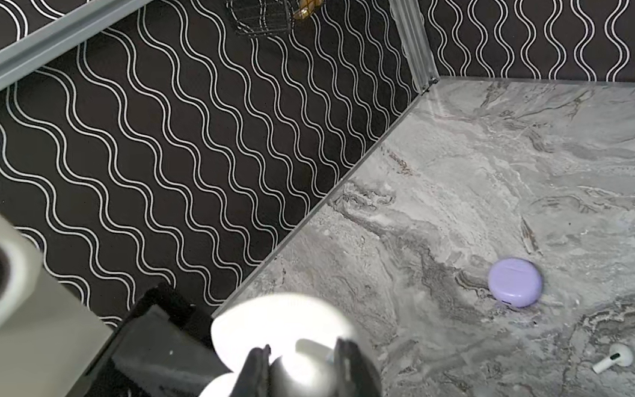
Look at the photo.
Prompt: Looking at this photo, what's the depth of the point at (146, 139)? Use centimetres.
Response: 51.7 centimetres.

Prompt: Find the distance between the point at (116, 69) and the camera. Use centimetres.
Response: 46.9 centimetres.

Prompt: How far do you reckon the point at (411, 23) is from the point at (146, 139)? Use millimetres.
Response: 535 millimetres.

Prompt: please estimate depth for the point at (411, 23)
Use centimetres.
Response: 75.9 centimetres.

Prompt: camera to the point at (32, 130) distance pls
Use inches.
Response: 17.0 inches.

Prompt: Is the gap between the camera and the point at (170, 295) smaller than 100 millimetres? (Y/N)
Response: N.

